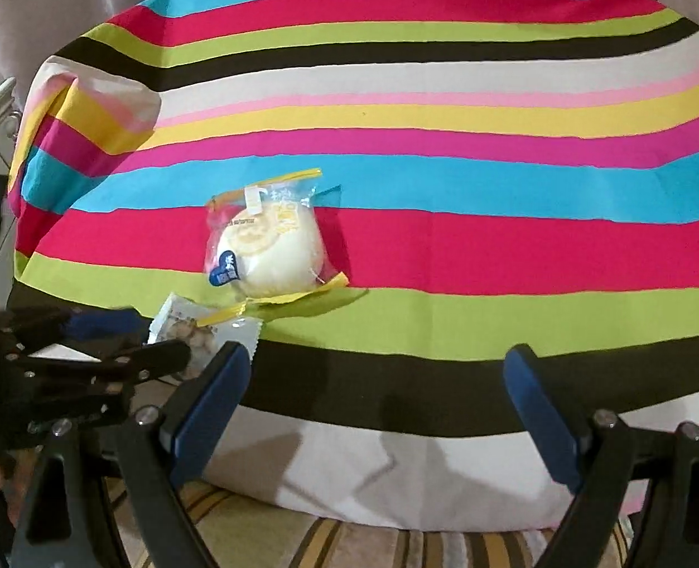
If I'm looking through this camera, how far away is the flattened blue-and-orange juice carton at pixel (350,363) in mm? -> I can't find the flattened blue-and-orange juice carton in this picture.
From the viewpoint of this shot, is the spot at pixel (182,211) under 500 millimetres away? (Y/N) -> Y
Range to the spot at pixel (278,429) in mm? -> 180 millimetres
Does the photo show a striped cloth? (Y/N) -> Y
